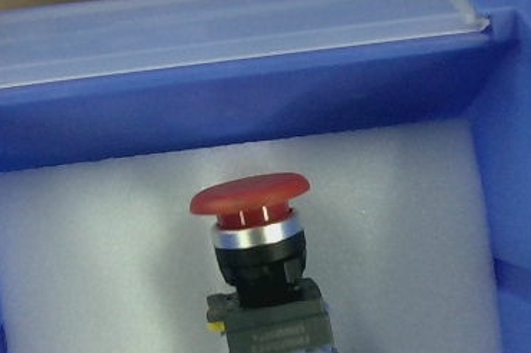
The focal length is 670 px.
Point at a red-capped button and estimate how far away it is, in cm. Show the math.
Position in the image: (253, 201)
Opposite edges: (192, 213), (308, 190)
Size in the image = √((308 - 192)² + (213 - 190)²) = 118 px
True size ≈ 3.9 cm
Distance = focal length × true size / size in the image = 670 × 3.9 / 118 = 22.1 cm
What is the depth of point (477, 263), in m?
0.238
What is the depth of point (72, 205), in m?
0.232
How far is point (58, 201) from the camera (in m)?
0.231
